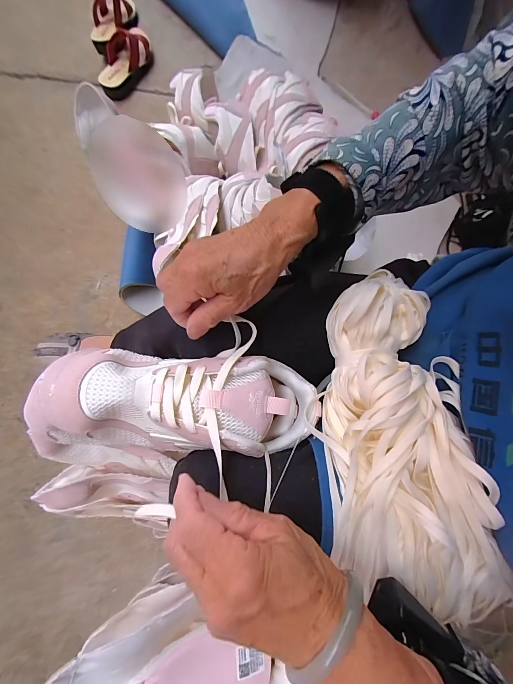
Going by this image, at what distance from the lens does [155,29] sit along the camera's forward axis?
3.515 ft

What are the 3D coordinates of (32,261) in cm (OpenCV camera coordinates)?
(-55.2, -19.3, 79.8)

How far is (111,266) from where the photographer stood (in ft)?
2.607

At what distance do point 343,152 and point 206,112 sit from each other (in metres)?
0.490

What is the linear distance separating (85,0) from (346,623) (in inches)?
70.18

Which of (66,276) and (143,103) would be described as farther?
(143,103)

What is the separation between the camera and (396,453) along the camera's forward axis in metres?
0.236

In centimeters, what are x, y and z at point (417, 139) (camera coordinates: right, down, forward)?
(12.4, -15.3, 23.6)

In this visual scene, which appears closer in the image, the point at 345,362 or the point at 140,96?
the point at 345,362

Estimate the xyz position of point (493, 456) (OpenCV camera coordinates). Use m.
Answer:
(0.192, 0.094, 0.226)

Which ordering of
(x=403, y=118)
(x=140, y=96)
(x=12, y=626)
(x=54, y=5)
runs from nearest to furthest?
(x=403, y=118)
(x=12, y=626)
(x=140, y=96)
(x=54, y=5)

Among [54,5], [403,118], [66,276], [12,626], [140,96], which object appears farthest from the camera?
[54,5]

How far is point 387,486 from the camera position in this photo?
9.20 inches

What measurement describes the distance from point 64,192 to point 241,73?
62.6cm

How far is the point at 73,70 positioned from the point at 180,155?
72.8cm

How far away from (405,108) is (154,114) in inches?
40.47

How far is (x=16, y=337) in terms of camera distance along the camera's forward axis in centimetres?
72.5

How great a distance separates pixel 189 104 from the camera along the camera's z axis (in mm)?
623

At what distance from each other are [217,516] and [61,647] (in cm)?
68.6

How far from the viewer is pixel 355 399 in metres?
0.268

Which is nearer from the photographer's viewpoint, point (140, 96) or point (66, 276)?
point (66, 276)

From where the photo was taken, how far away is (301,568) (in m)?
0.158

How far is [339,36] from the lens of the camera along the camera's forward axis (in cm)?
110.9
